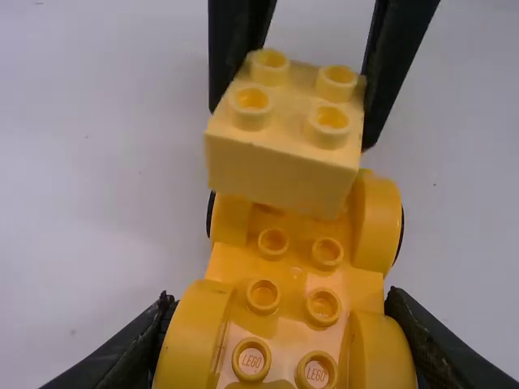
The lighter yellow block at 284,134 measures 3.2 cm across.
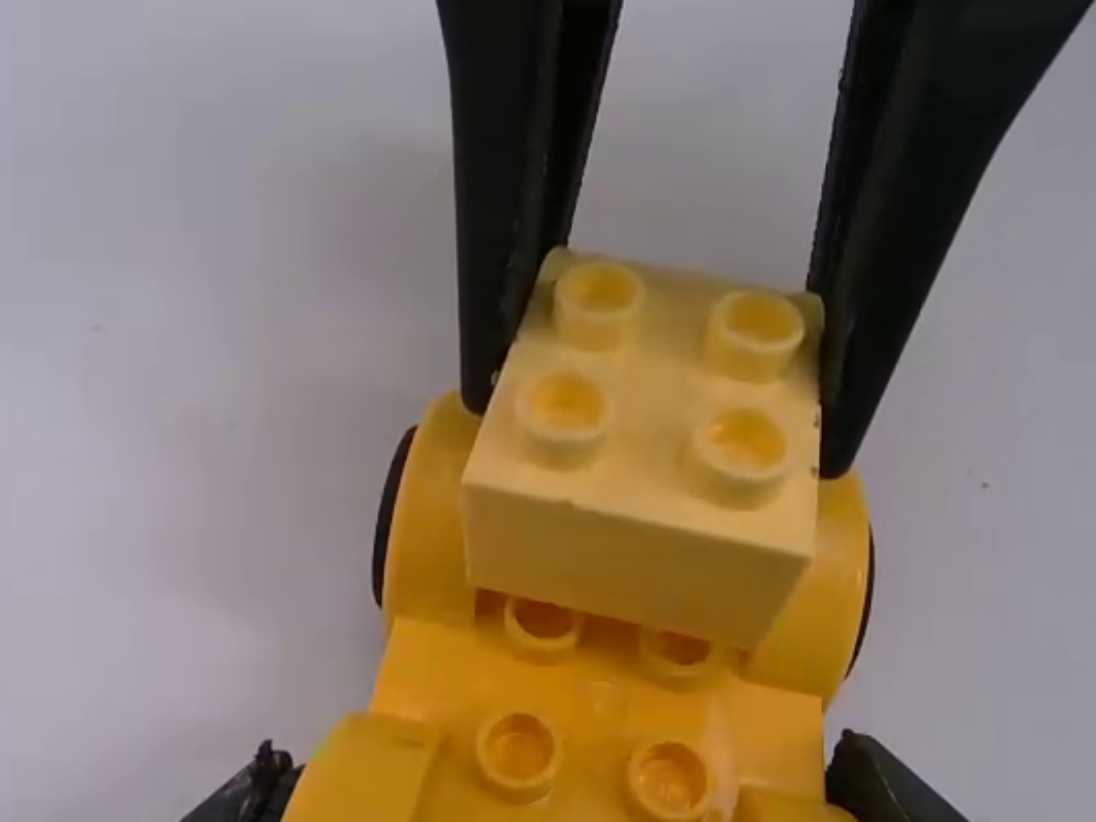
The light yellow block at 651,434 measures 3.3 cm across.
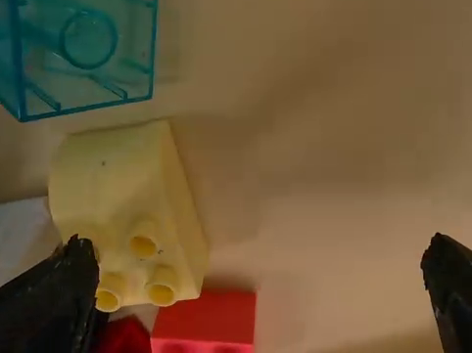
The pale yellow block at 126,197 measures 4.0 cm across.
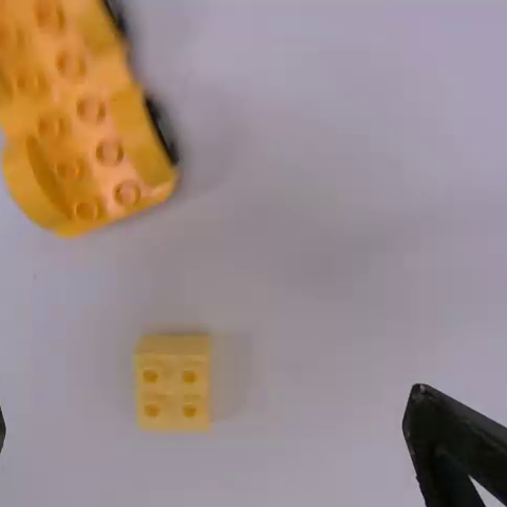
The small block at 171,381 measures 3.1 cm across.
